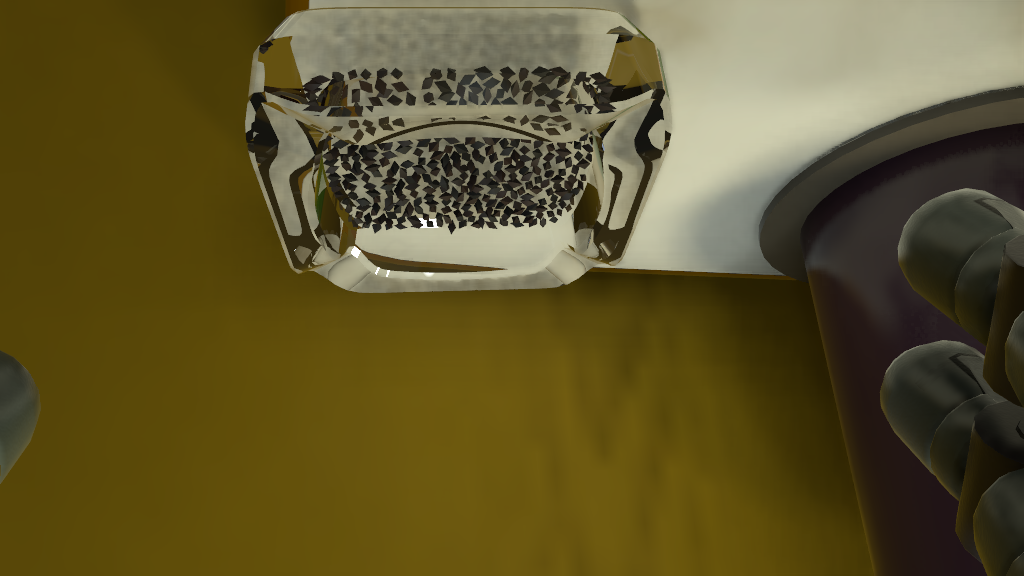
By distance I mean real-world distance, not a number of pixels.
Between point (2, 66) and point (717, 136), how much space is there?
256 millimetres

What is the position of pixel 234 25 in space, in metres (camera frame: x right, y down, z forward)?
(-0.110, -0.104, 0.361)

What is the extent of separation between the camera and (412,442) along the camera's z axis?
0.310m

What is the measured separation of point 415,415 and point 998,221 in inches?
9.01

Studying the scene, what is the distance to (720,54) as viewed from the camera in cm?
22.6

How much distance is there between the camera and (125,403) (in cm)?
29.4

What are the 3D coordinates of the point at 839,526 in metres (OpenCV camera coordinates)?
(0.119, 0.087, 0.333)

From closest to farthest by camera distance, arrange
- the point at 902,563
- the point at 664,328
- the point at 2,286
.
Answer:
the point at 902,563
the point at 2,286
the point at 664,328

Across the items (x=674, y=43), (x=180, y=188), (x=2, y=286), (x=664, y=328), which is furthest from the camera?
(x=664, y=328)

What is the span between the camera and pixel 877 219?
26.8 centimetres

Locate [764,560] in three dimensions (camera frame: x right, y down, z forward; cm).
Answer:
(8.9, 9.6, 32.2)

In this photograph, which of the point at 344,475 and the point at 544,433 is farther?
the point at 544,433

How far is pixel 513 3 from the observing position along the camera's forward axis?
8.04 inches

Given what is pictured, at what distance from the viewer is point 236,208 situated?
33.0 centimetres

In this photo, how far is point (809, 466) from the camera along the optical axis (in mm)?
340

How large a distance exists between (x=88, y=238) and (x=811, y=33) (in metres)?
0.240

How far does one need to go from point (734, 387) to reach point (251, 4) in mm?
243

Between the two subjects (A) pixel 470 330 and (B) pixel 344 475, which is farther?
(A) pixel 470 330

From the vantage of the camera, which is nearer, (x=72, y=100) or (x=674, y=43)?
(x=674, y=43)

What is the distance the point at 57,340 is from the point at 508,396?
0.151m

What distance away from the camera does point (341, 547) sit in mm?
291

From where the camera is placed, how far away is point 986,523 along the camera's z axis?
0.104 m

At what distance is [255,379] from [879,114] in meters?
0.211
